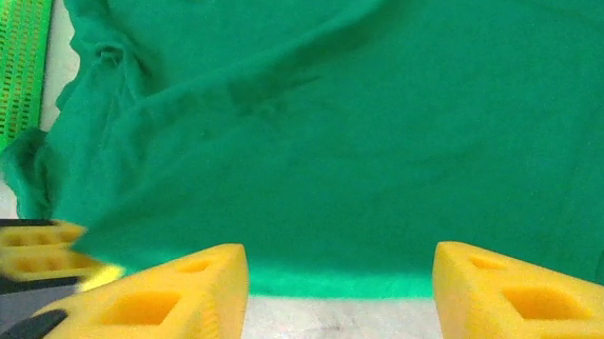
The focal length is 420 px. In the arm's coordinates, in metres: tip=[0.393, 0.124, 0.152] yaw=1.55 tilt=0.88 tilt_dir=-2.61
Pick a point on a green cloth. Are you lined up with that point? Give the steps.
Green cloth: at (335, 122)
Going straight down, the gripper lands at: (479, 238)
Error right in the picture ≈ -0.080 m
Error up in the picture ≈ 0.067 m
Picture right, in the arm's axes = (cos(yaw), sin(yaw)) = (cos(1.55), sin(1.55)) = (0.021, 1.000)
Picture up, in the arm's axes = (-sin(yaw), cos(yaw)) = (-1.000, 0.021)
Move = error right · picture right + error up · picture up = -0.080 · (0.021, 1.000) + 0.067 · (-1.000, 0.021) = (-0.069, -0.079) m
New position = tip + move = (0.393, 0.124) + (-0.069, -0.079) = (0.324, 0.045) m
Distance to move = √((-0.069)² + (-0.079)²) = 0.105 m
Lined up (within 0.02 m)? 0.105 ≥ 0.02, so no
